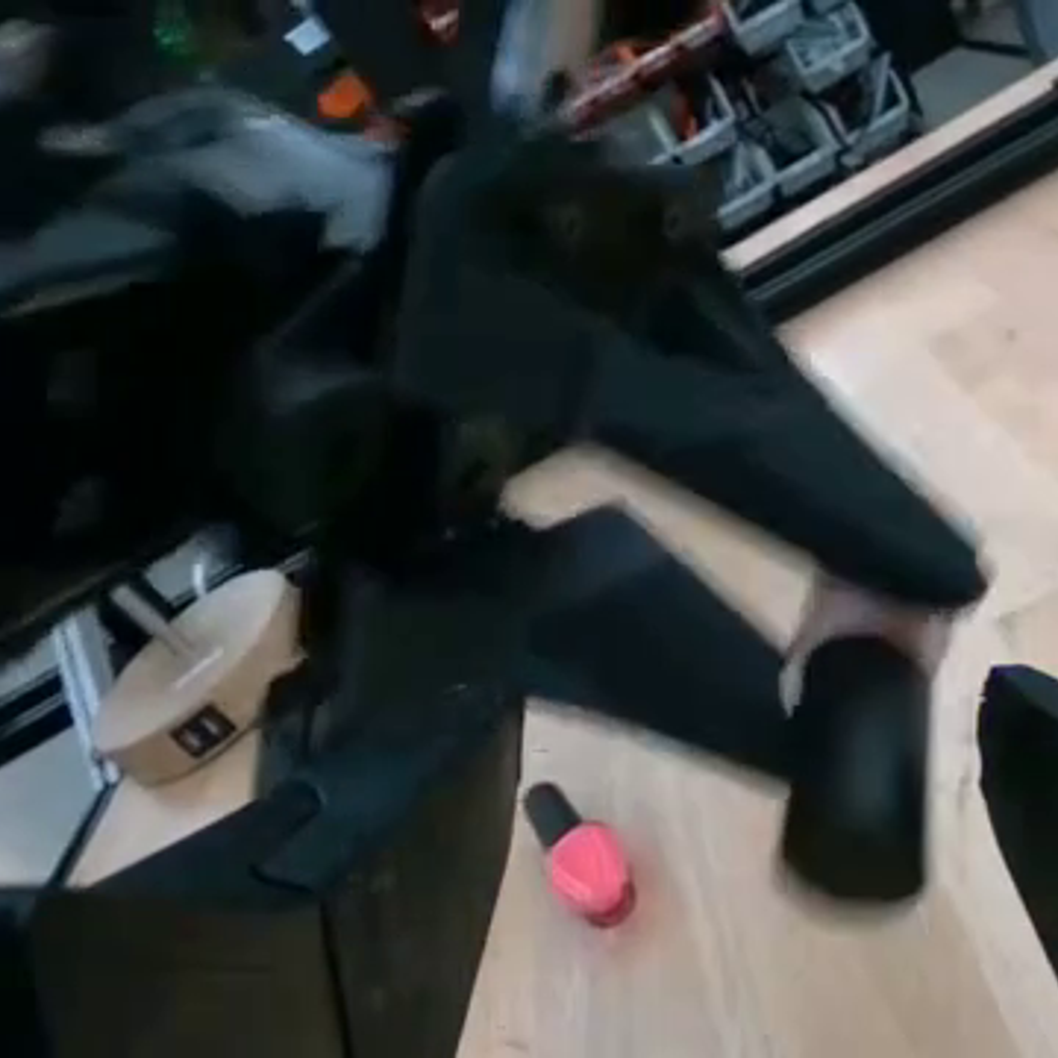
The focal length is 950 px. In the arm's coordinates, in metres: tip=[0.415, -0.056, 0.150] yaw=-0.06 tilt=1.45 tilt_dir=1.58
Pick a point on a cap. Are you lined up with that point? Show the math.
Cap: at (859, 771)
Spot straight below the gripper: (764, 730)
Offset right in the image ≈ 0.010 m
Offset up in the image ≈ -0.012 m
Image right, in the arm's axes = (cos(yaw), sin(yaw)) = (cos(-0.06), sin(-0.06)) = (0.998, -0.060)
Image up, in the arm's axes = (-sin(yaw), cos(yaw)) = (0.060, 0.998)
Move = offset right · image right + offset up · image up = 0.010 · (0.998, -0.060) + (-0.012) · (0.060, 0.998) = (0.009, -0.013) m
New position = tip + move = (0.415, -0.056) + (0.009, -0.013) = (0.424, -0.069) m
Distance to move = √(0.009² + (-0.013)²) = 0.016 m
Lined up (within 0.02 m)? 0.016 < 0.02, so yes
